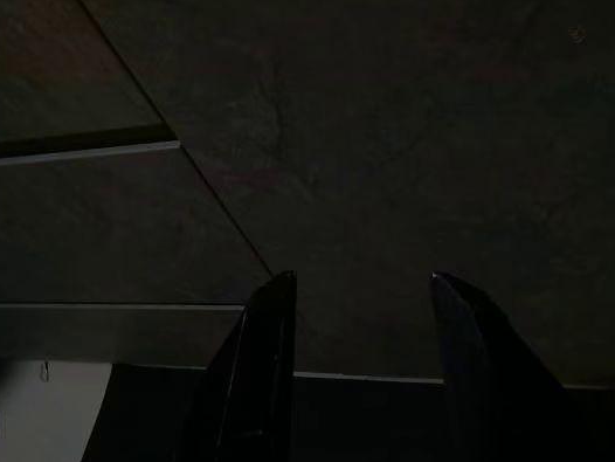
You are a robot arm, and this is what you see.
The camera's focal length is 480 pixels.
Input: Is the spot at pixel (197, 125) set back farther from the camera than the spot at pixel (94, 160)?
Output: No.
Input: what's the real distance the spot at pixel (197, 125) to the spot at pixel (94, 160)
Reply in plain English.
Output: Straight line: 0.098 metres.
Input: The spot at pixel (49, 249) and the spot at pixel (361, 100): which one is nearer to the camera? Reply in plain English.
Output: Going with the spot at pixel (361, 100).
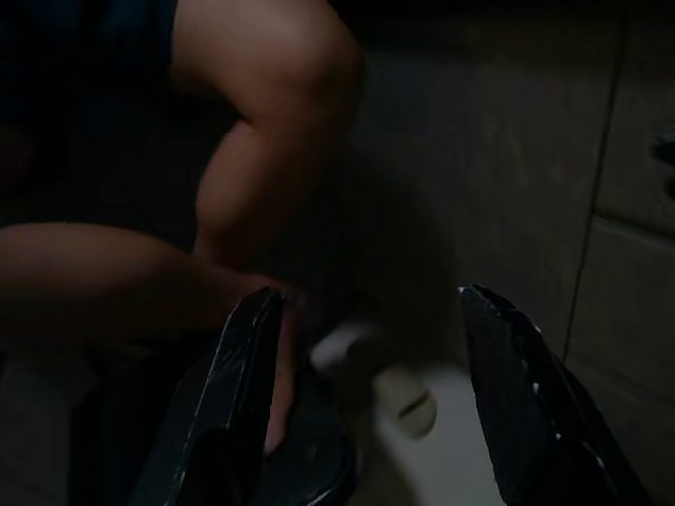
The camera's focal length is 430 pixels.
Input: Is the spot at pixel (406, 105) set back farther from the camera than the spot at pixel (522, 381)?
Output: Yes.
Input: what's the real distance the spot at pixel (262, 221) to the spot at pixel (522, 381)
Reply in plain English.
Output: Straight line: 0.449 metres.
Input: The spot at pixel (223, 297) and the spot at pixel (4, 294): which one is nearer to the camera? Reply in plain English.
Output: Going with the spot at pixel (4, 294).
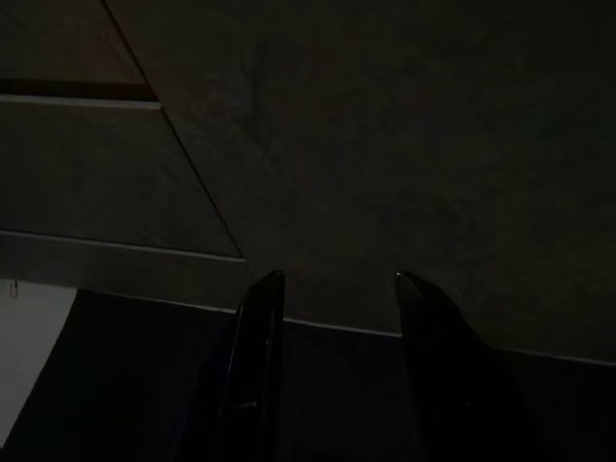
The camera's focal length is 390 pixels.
Input: Is the spot at pixel (145, 27) set back farther from the camera than the spot at pixel (595, 262)?
Output: No.
Input: what's the real distance the spot at pixel (374, 21) to the spot at pixel (250, 209)
Reply in plain English.
Output: Straight line: 0.218 metres.
Input: The spot at pixel (38, 387) and the spot at pixel (566, 135): which one is nearer to the camera? Reply in plain English.
Output: Going with the spot at pixel (566, 135).
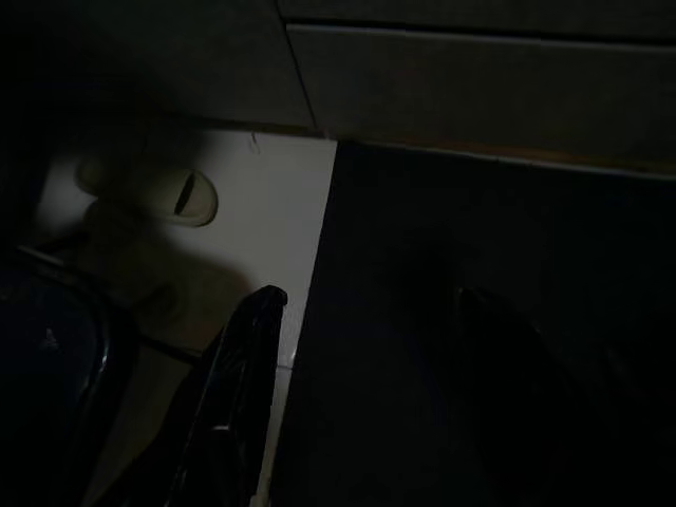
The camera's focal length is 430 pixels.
Input: Is the spot at pixel (472, 50) set back farther from the camera than the spot at pixel (325, 133)?
Output: No.
Input: what's the real distance the spot at pixel (42, 275) to the spot at pixel (315, 308)
Reply in plain English.
Output: Straight line: 0.403 metres.
Input: The spot at pixel (315, 308) and the spot at pixel (576, 36): which one is nearer to the camera? Reply in plain English.
Output: Going with the spot at pixel (576, 36).
